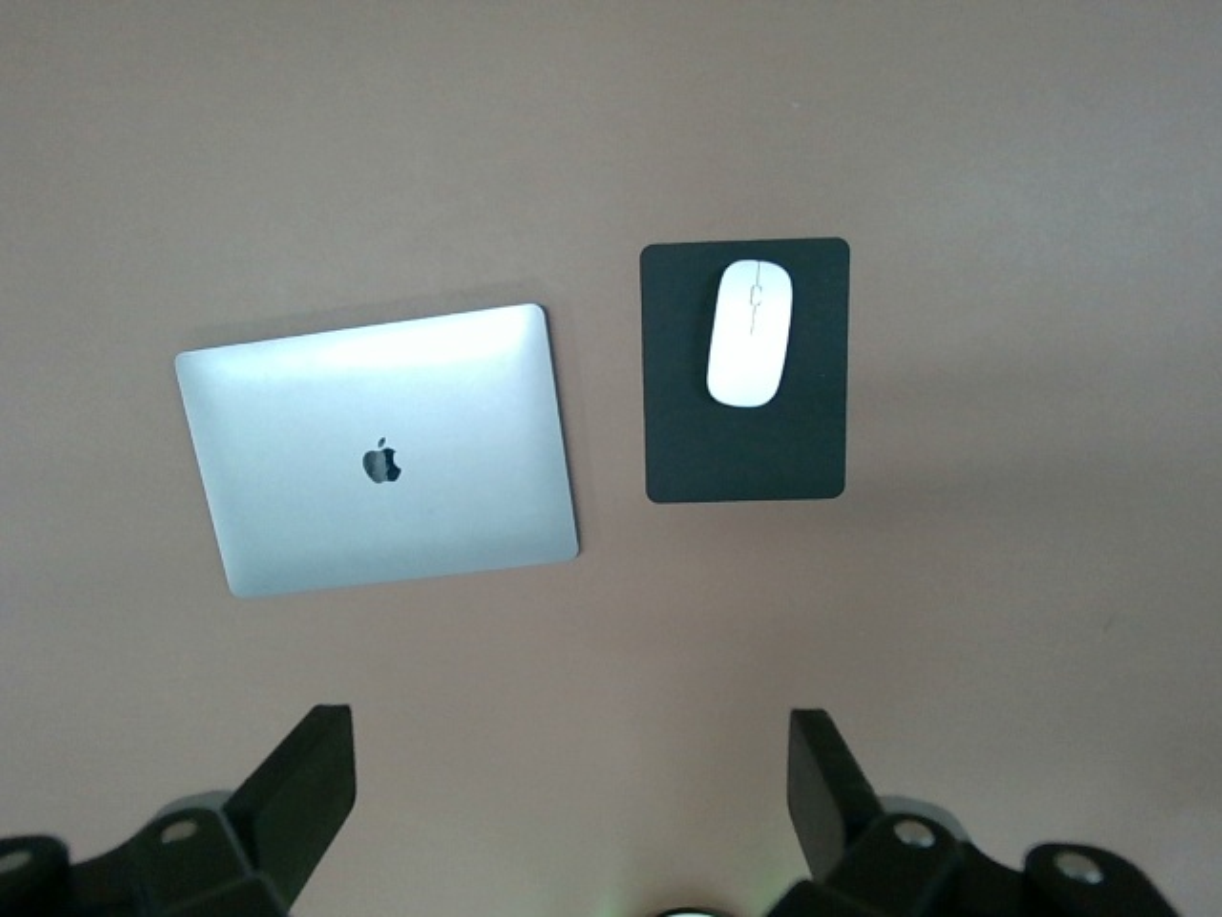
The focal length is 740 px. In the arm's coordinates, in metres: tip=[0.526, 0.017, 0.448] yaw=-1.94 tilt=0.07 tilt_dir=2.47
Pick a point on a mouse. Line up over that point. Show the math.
Mouse: at (749, 344)
Where the gripper would land: (617, 454)
Gap right in the image ≈ 0.103 m
Gap up in the image ≈ 0.088 m
Image right, in the arm's axes = (cos(yaw), sin(yaw)) = (cos(-1.94), sin(-1.94)) = (-0.361, -0.933)
Image up, in the arm's axes = (-sin(yaw), cos(yaw)) = (0.933, -0.361)
Move = gap right * image right + gap up * image up = 0.103 * (-0.361, -0.933) + 0.088 * (0.933, -0.361) = (0.045, -0.128) m
New position = tip + move = (0.526, 0.017) + (0.045, -0.128) = (0.571, -0.111) m
Length of the move = sqrt(0.045^2 + (-0.128)^2) = 0.136 m
Already lined up (within 0.02 m)? 0.136 >= 0.02, so no
